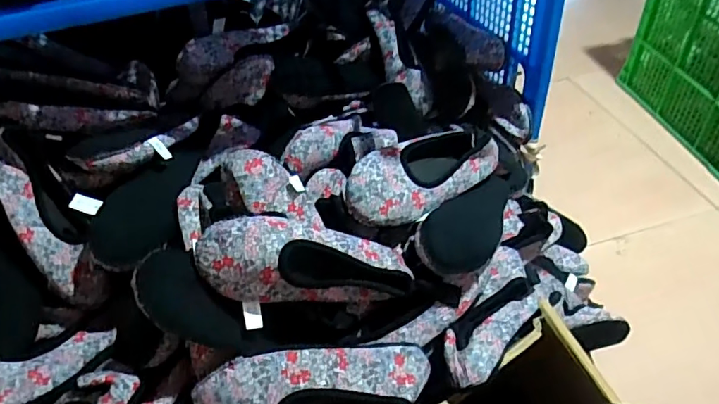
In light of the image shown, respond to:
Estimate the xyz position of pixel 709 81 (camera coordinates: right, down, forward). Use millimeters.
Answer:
(902, -310, 1365)

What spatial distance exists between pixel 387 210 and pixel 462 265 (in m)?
0.12

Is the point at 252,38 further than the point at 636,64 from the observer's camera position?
No

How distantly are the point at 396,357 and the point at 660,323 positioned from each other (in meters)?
0.78

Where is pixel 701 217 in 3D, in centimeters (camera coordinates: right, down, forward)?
(77.9, 3.5, 120.8)

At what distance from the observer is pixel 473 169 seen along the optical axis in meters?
0.75

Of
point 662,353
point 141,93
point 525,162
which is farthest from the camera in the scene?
point 662,353

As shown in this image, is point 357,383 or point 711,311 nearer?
point 357,383

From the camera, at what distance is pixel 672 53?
1.48 metres

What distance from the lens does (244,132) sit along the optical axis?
2.689ft

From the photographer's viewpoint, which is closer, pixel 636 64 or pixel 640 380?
pixel 640 380

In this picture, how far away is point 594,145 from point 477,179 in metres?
1.02

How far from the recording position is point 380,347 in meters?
0.61

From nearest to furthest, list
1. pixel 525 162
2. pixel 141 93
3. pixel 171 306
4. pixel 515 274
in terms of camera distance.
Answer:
pixel 171 306, pixel 515 274, pixel 141 93, pixel 525 162

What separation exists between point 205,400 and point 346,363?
0.15 m

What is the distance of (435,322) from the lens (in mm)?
653

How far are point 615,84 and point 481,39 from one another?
3.204 feet

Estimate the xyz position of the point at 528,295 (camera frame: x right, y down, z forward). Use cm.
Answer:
(22.7, 12.6, 71.4)

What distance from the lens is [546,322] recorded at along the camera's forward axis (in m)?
0.69

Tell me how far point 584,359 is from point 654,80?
1222 mm

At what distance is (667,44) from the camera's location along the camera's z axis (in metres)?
1.49

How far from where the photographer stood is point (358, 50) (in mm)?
1013

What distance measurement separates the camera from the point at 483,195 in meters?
0.77
